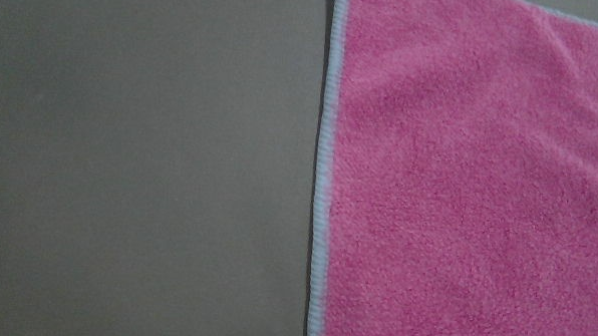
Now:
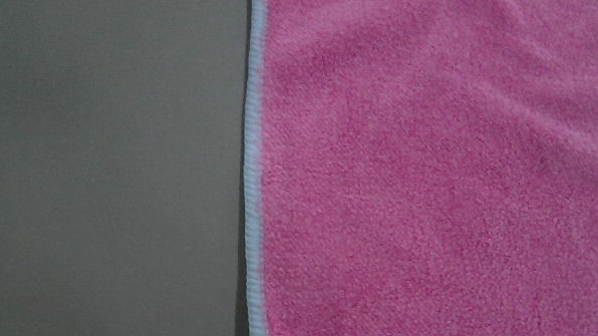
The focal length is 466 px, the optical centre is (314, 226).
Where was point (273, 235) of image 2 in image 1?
[338, 263]
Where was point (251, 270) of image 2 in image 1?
[314, 297]
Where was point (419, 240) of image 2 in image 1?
[475, 278]
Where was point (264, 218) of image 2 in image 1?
[330, 247]
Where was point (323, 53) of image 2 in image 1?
[394, 94]
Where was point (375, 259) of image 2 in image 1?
[433, 294]
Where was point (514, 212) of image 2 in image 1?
[564, 258]
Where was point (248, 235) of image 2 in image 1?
[315, 261]
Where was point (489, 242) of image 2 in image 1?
[539, 285]
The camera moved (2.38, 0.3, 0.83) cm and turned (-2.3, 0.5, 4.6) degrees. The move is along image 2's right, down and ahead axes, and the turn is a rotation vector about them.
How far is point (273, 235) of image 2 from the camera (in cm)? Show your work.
In image 1: (338, 263)
Lens distortion: small
Without the rotation = (338, 263) rotated by (2.3, -0.5, -4.6) degrees = (336, 242)
Shift in x = 336 - 273 = 63 px
Pixels from centre = 336 - 314 = 22 px
Depth = (focal length * move right - pixels from centre * move ahead) / shift = (466 * 2.38 - 22 * 0.83) / 63 = (1109.08 - 18.26) / 63 = 1090.82 / 63 = 17.3 cm
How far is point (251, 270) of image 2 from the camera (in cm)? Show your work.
In image 1: (314, 297)
Lens distortion: small
Without the rotation = (314, 297) rotated by (2.3, -0.5, -4.6) degrees = (315, 278)
Shift in x = 315 - 251 = 64 px
Pixels from centre = 315 - 314 = 1 px
Depth = (focal length * move right - pixels from centre * move ahead) / shift = (466 * 2.38 - 1 * 0.83) / 64 = (1109.08 - 0.83) / 64 = 1108.25 / 64 = 17.3 cm
